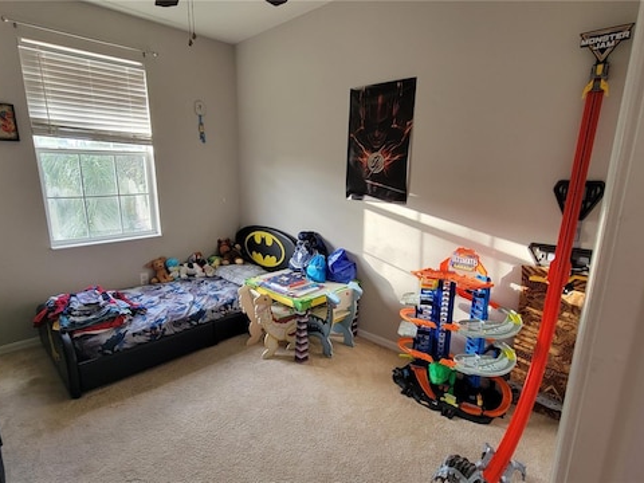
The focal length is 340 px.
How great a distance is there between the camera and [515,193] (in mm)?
2012

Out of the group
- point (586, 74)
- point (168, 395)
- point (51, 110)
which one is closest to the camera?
point (586, 74)

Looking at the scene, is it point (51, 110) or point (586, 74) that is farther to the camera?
point (51, 110)

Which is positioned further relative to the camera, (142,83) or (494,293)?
(142,83)

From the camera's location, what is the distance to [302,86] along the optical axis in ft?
9.57

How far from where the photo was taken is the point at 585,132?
5.38ft

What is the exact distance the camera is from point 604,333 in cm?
41

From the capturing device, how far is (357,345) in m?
2.74

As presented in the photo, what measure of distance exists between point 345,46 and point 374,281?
1.82 metres

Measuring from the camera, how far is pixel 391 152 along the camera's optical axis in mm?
2470

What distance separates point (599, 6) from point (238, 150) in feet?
9.65

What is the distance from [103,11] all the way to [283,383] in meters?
3.14

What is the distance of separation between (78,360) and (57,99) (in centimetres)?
193

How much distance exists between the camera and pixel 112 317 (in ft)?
7.23

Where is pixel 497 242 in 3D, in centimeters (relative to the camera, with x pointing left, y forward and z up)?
(-105, 211, 0)

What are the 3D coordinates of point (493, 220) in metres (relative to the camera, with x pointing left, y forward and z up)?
(-1.03, 2.11, 0.13)

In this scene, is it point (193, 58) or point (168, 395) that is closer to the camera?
point (168, 395)

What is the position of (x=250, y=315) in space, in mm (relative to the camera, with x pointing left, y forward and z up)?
(573, 2637, -586)

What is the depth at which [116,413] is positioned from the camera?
188 centimetres

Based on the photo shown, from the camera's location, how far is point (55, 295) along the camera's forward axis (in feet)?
8.58

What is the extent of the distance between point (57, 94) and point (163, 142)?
0.83 m

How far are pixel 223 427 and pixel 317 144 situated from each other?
2.20 m

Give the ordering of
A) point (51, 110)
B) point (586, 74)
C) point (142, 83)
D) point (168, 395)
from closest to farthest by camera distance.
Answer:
point (586, 74)
point (168, 395)
point (51, 110)
point (142, 83)
